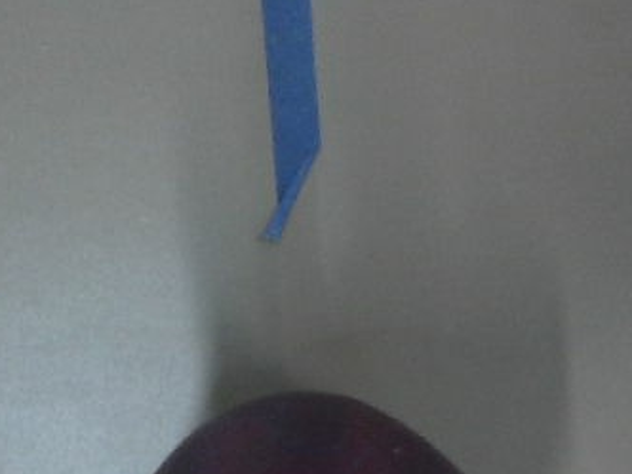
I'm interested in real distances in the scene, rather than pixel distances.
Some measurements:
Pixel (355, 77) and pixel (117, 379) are 3 inches apart.
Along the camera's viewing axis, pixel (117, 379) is 7 inches out.
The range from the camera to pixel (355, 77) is 7 inches.
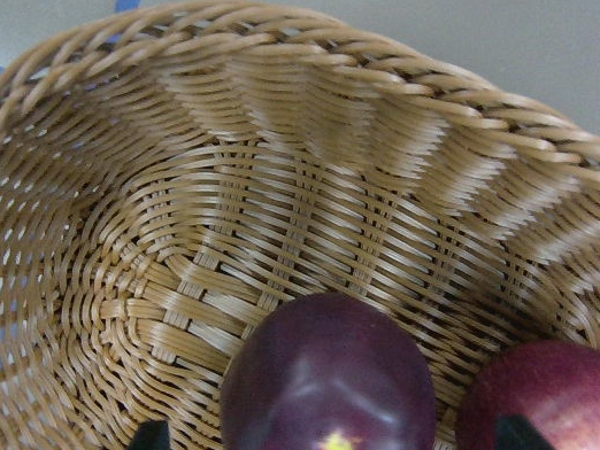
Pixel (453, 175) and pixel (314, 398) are 4 inches apart.
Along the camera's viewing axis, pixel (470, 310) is 9 inches out.
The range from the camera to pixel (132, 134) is 9 inches.
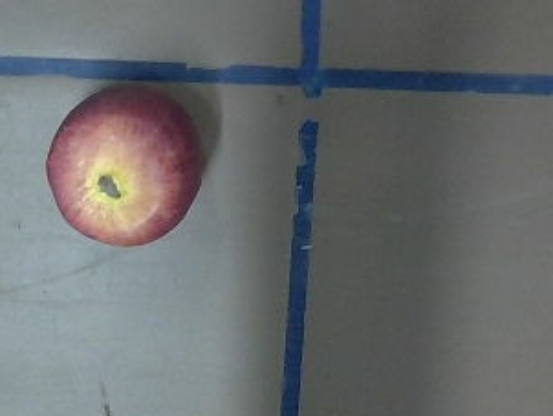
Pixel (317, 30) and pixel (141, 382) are 8 inches apart.
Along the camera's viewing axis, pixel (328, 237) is 18 inches out.
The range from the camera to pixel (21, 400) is 18 inches.
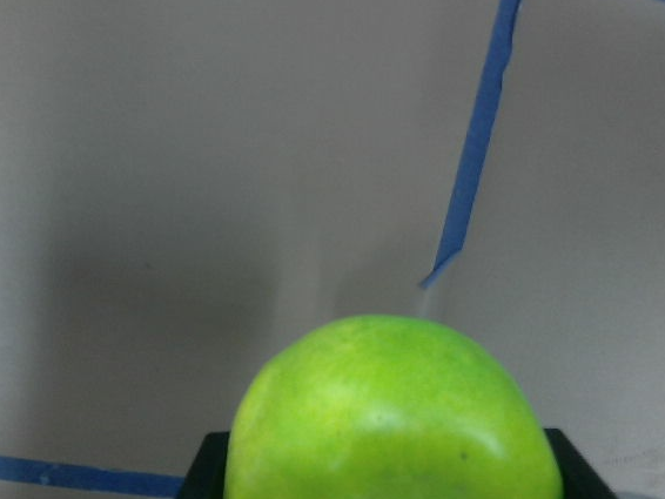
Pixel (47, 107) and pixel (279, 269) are 4 inches apart.
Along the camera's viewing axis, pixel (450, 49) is 8 inches out.
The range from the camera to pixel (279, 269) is 8 inches.
